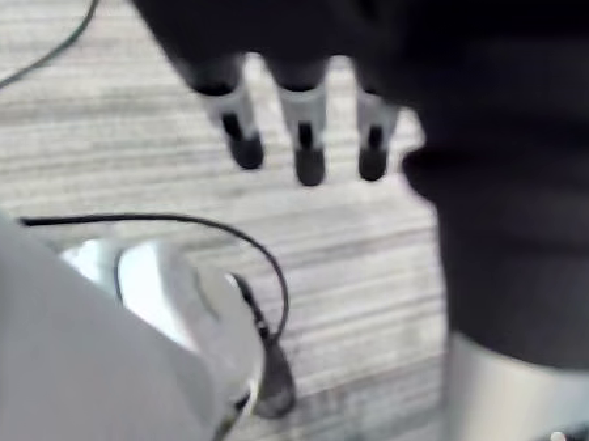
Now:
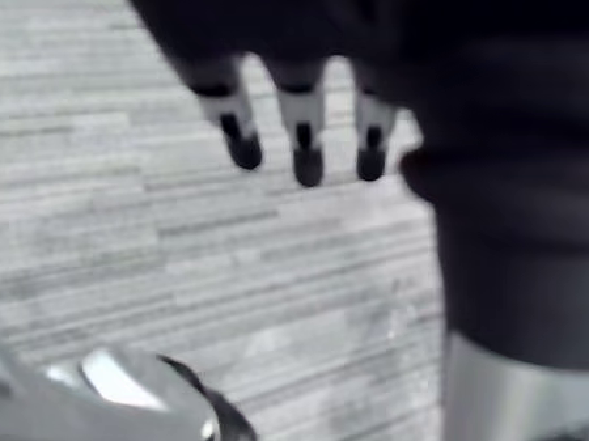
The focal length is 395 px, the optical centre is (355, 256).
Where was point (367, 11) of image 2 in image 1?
on the gripper
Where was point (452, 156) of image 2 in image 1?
on the gripper
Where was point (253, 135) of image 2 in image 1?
on the gripper
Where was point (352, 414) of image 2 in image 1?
hidden
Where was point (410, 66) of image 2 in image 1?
on the gripper
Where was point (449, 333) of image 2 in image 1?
on the gripper
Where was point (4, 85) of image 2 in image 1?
out of view
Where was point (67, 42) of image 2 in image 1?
out of view
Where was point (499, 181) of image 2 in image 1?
on the gripper
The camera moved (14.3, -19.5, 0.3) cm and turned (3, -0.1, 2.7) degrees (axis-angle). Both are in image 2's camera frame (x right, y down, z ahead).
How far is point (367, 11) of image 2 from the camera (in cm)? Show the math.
In image 1: it moves with the camera, so can't triangulate
Estimated depth ≈ 5.9 cm
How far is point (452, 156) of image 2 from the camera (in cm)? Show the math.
In image 1: it moves with the camera, so can't triangulate
Estimated depth ≈ 6.0 cm
